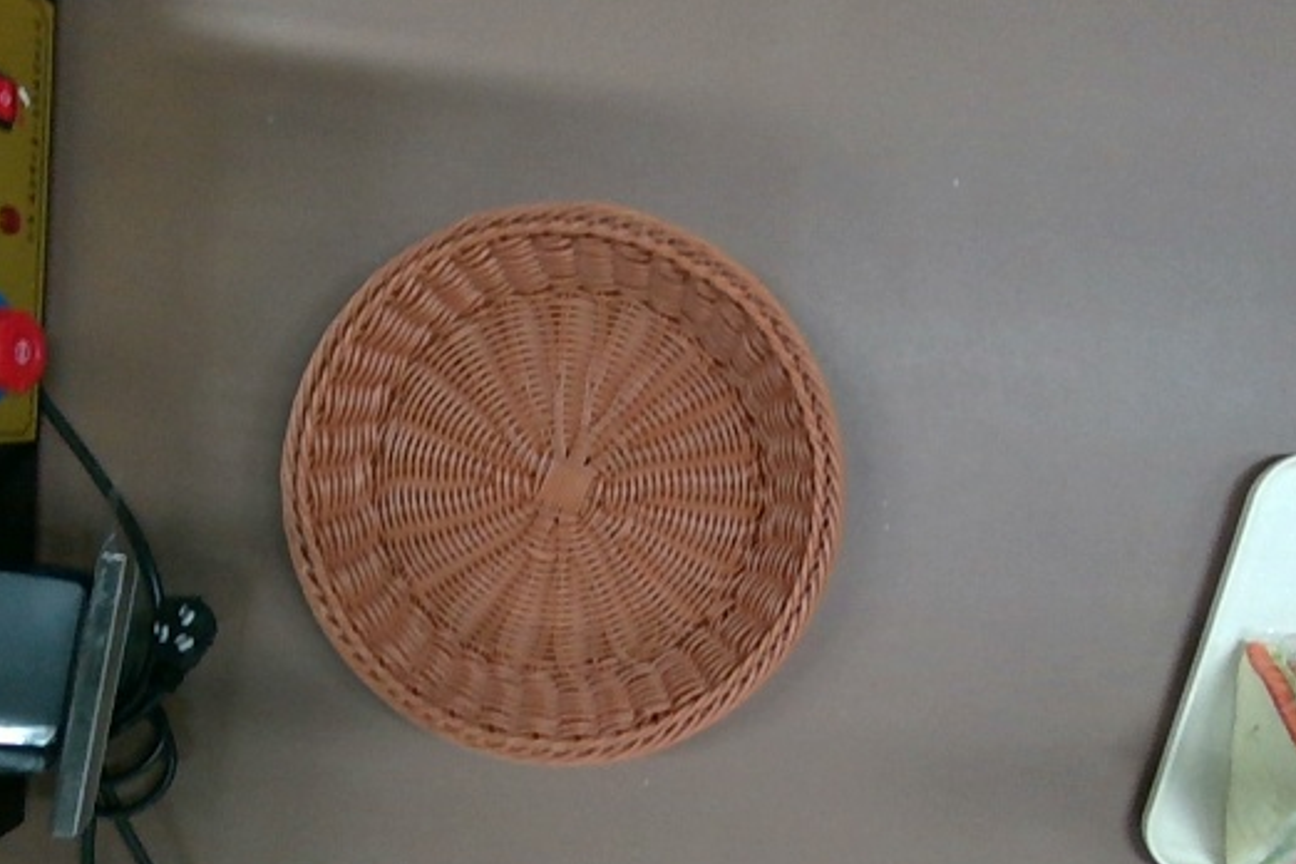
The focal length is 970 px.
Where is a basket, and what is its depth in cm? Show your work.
Location: (562, 448)
Edges: (562, 204), (562, 763)
Apparent span = 763 - 204 = 559 px
Actual span: about 29.2 cm
Depth = focal length * actual span / apparent span = 970 * 29.2 / 559 = 50.7 cm
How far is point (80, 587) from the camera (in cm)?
49.0
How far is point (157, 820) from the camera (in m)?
0.58
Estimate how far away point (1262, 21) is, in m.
0.53
